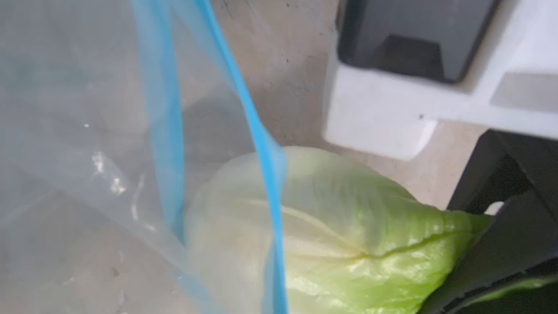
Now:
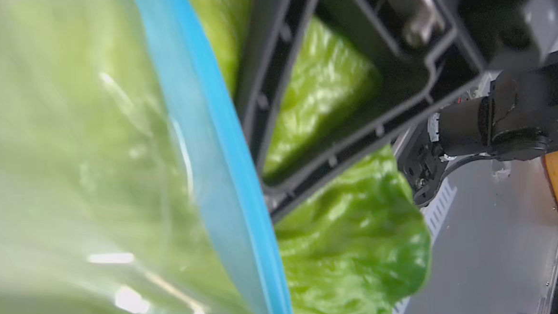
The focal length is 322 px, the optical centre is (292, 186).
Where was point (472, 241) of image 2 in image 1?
out of view
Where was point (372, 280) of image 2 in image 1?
moved
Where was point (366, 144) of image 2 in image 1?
moved
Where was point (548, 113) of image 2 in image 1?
out of view
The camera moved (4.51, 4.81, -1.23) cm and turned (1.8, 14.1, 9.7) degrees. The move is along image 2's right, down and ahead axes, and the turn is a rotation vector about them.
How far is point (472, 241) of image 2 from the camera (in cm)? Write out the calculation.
In image 1: out of view, so can't triangulate
Depth: about 47.2 cm
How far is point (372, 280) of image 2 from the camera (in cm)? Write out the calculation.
In image 1: it moved, so can't triangulate
Depth: about 9.5 cm
